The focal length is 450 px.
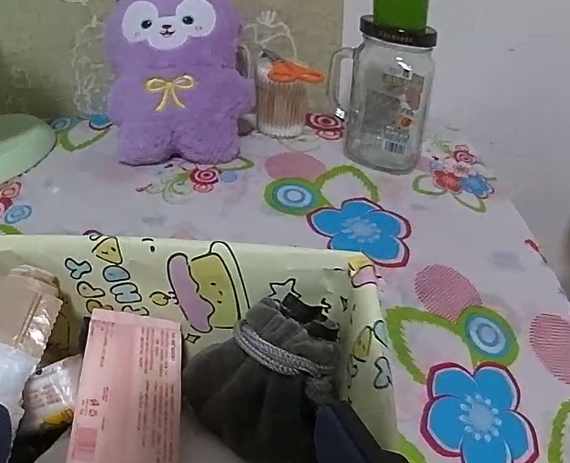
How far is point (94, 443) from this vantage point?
127 millimetres

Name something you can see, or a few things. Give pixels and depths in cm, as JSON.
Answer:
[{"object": "pink packet", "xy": [130, 422], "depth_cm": 13.8}, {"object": "flowered table", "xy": [480, 414], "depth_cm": 23.0}, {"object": "purple plush", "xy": [177, 71], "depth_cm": 38.3}, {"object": "cotton-swab tub", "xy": [282, 99], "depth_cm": 45.0}, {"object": "grey pouch", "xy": [260, 379], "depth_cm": 15.1}, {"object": "box", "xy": [368, 341], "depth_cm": 14.5}]

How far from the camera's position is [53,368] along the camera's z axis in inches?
5.86

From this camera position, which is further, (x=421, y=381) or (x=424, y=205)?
(x=424, y=205)

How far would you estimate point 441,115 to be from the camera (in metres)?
0.552

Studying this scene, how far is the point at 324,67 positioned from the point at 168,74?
0.680ft

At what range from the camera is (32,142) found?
41.9 centimetres

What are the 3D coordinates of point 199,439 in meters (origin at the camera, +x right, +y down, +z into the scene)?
(-0.029, 0.076, 0.150)

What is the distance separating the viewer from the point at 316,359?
0.496 ft

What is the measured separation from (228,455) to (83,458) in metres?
0.053

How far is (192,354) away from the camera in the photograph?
0.196 meters

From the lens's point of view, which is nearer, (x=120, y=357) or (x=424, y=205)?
(x=120, y=357)

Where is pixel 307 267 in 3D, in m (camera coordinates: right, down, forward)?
(0.009, 0.013, 0.175)

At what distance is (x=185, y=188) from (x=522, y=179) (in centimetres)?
50.3

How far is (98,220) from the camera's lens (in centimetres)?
34.1

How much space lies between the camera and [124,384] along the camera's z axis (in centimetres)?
14.9

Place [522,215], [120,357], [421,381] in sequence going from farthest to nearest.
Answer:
[522,215] → [421,381] → [120,357]

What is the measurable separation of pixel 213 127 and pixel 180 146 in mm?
36
